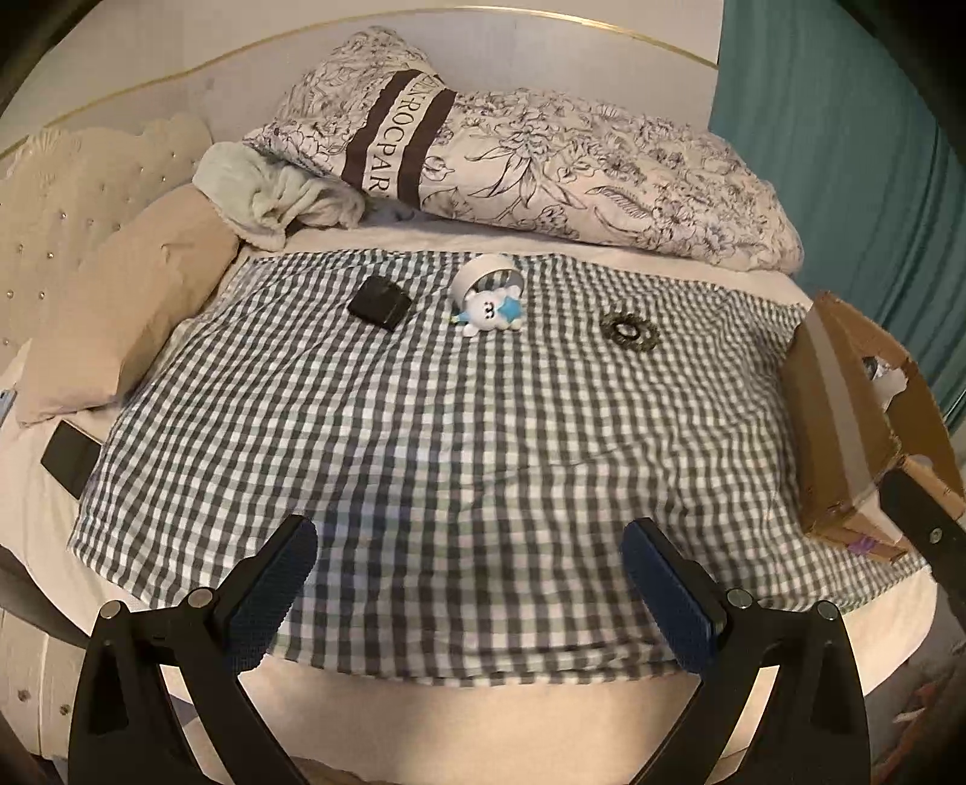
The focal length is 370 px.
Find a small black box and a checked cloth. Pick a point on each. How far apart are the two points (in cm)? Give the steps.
Small black box: at (379, 301), depth ~ 40.5 cm
Checked cloth: at (483, 459), depth ~ 30.3 cm
Offset across the image ~ 20.3 cm
Depth offset = 40.5 - 30.3 = 10.2 cm
Distance = sqrt(offset across the image**2 + depth offset**2) = sqrt(20.3**2 + 10.2**2) = 22.7 cm
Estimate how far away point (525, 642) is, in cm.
20.1
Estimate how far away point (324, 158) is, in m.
0.471
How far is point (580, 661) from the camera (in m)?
0.191
